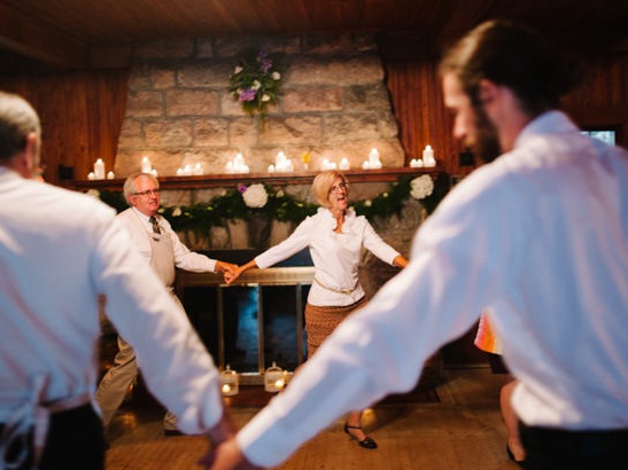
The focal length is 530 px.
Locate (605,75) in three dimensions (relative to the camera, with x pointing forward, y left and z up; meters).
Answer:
(5.26, -2.93, 1.61)

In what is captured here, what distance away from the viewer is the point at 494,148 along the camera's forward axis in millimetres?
1109

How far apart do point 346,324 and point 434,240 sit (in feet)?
0.73

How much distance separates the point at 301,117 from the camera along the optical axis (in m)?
5.01

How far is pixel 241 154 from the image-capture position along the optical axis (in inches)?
198

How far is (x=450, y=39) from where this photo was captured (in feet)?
15.1

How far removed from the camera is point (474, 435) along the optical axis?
11.4ft

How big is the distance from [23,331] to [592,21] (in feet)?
16.0

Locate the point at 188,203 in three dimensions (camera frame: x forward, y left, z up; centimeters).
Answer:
(487, 113, 29)

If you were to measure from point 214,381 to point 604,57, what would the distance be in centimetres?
552

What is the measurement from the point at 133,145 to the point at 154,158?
0.23m

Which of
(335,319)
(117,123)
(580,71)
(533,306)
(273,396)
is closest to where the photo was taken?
(533,306)

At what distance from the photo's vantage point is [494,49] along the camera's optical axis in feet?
3.42

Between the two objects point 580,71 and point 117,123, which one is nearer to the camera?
point 580,71

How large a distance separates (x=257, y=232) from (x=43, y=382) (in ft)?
12.1

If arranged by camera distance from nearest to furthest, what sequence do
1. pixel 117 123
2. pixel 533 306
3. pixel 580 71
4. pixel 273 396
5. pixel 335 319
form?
pixel 533 306, pixel 580 71, pixel 335 319, pixel 273 396, pixel 117 123

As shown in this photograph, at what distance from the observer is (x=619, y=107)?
17.3ft

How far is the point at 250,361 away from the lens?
194 inches

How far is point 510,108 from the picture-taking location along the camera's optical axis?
3.50 ft

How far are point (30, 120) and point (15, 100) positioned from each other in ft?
0.18

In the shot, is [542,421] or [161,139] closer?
[542,421]

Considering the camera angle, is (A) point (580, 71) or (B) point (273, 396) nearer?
(A) point (580, 71)

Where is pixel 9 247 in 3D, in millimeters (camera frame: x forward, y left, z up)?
(1167, 654, -26)
